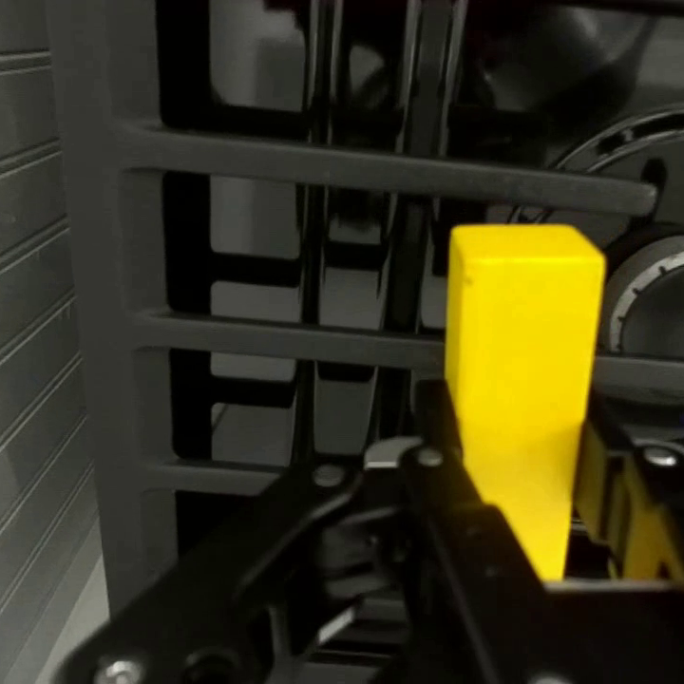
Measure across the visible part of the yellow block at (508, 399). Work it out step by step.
True size ≈ 2.9 cm
Opposite edges: (452, 397), (585, 404)
Size in the image = √((585 - 452)² + (404 - 397)²) = 133 px
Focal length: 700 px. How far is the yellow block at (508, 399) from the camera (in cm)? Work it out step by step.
Depth = focal length · true size / size in the image = 700 · 2.9 / 133 = 15.3 cm
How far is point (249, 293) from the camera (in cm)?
21.9
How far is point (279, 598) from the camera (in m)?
0.100
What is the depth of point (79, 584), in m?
0.454
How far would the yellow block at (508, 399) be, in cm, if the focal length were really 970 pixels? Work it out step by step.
Depth = focal length · true size / size in the image = 970 · 2.9 / 133 = 21.2 cm
